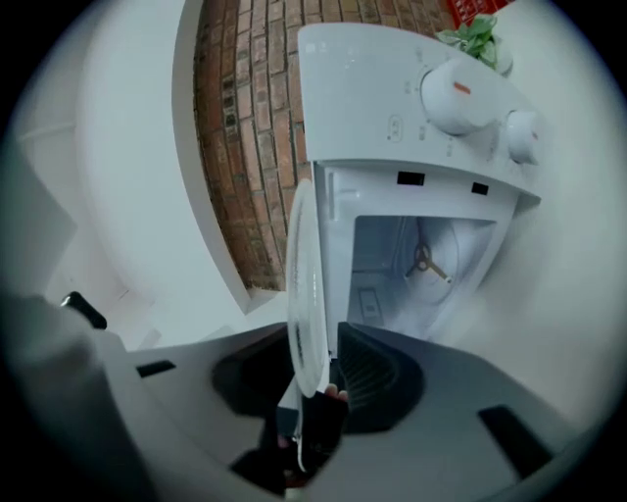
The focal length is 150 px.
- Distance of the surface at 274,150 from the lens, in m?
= 0.398
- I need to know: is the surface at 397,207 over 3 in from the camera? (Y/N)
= Y.
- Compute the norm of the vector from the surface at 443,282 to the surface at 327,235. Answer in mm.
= 247
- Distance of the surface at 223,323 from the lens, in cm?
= 58.7
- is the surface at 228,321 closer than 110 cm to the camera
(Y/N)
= Y.
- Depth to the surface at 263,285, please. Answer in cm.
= 71.1
